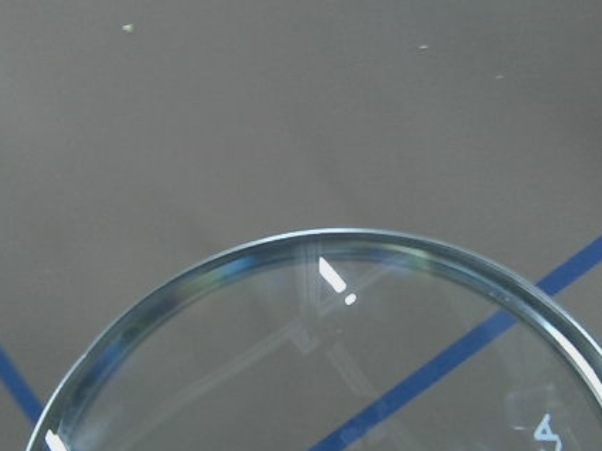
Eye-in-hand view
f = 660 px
Estimate how far from the lens the surface at x=107, y=122 is.
Answer:
13.2 inches.
how far is the surface at x=190, y=421 from the surface at x=520, y=230 in real life
Answer:
7.4 inches.
At what distance from the camera does the surface at x=3, y=448 appear?
Answer:
12.9 inches.
Could you estimate how far the surface at x=334, y=141 is from the camera?
Answer:
13.0 inches.
Along the viewing direction, how far away is the surface at x=520, y=230?
Answer:
12.7 inches.
